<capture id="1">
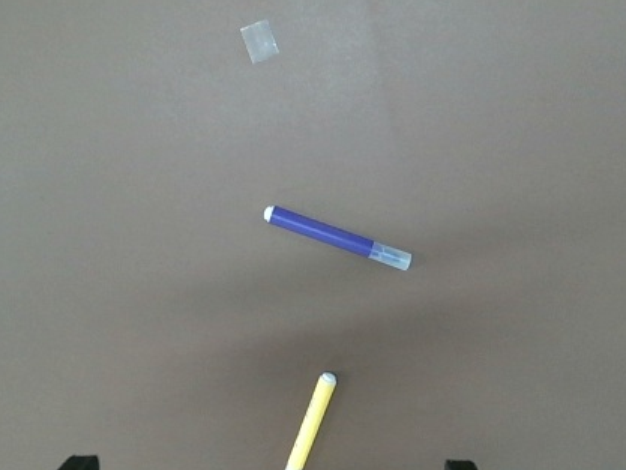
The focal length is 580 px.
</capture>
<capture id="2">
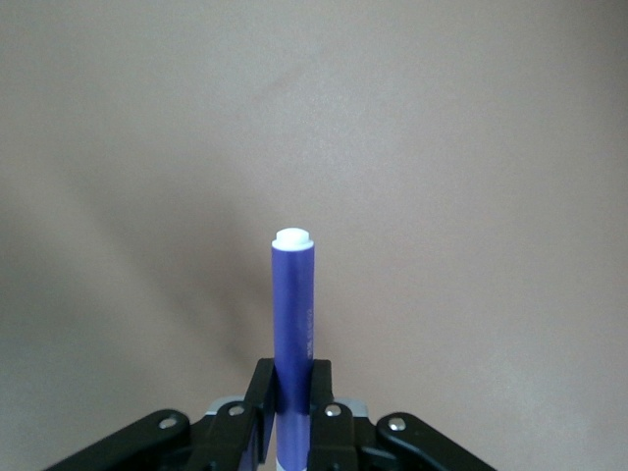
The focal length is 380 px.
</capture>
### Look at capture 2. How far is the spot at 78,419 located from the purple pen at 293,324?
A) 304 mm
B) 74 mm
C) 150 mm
A

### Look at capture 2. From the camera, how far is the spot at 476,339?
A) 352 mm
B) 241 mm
A

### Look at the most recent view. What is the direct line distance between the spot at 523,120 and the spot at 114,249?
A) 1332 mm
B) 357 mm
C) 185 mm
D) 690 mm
B

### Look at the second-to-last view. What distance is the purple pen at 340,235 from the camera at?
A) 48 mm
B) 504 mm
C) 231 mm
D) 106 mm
B

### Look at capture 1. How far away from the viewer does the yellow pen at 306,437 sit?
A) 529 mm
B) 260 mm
A

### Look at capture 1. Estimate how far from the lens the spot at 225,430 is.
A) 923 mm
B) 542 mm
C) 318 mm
B

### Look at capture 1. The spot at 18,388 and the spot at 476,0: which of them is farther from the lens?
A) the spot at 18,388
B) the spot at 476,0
A

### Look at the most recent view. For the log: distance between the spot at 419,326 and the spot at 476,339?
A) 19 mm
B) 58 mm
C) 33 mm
B

